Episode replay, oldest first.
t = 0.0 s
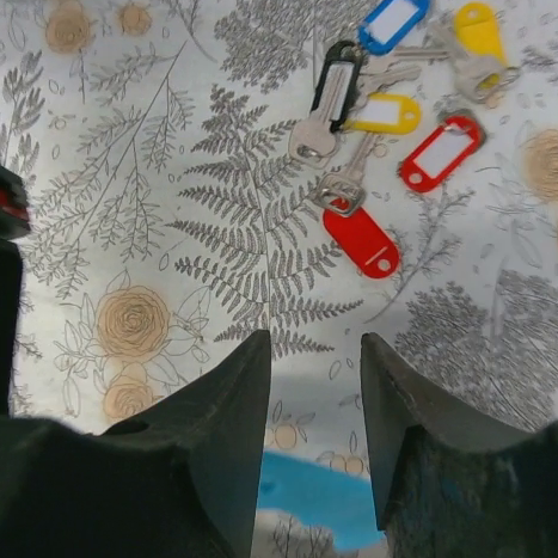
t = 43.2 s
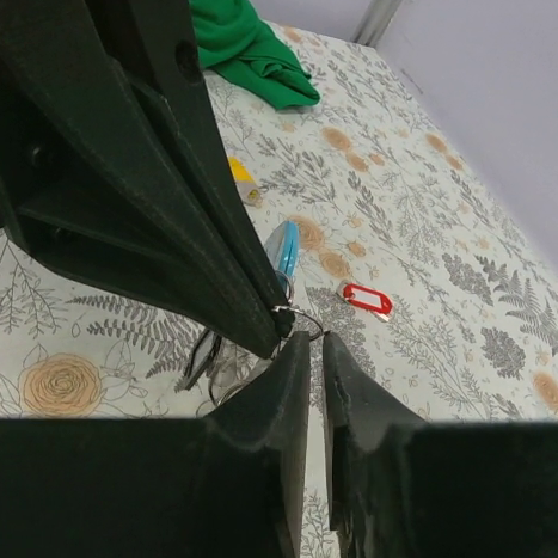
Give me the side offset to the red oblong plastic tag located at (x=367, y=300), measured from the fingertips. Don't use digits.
four centimetres right

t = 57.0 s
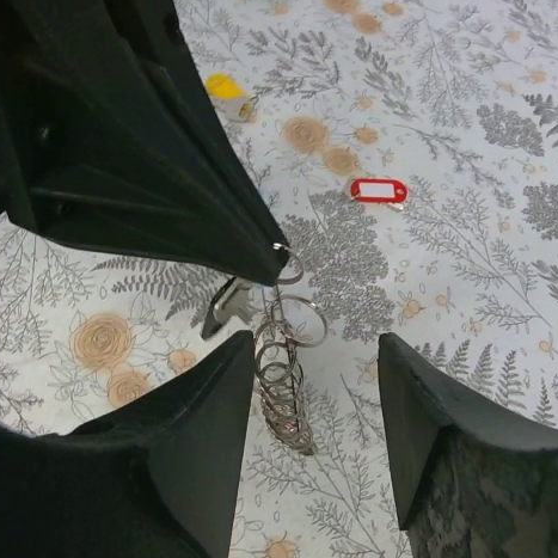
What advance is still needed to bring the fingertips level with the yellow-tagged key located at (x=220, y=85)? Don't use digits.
thirty-two centimetres

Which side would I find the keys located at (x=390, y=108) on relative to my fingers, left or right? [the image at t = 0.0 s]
right

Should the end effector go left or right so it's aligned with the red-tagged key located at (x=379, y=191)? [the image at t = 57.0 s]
right

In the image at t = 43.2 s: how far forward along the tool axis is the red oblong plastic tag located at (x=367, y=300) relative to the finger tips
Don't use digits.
seventeen centimetres

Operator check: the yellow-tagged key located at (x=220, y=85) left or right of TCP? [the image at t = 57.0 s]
left

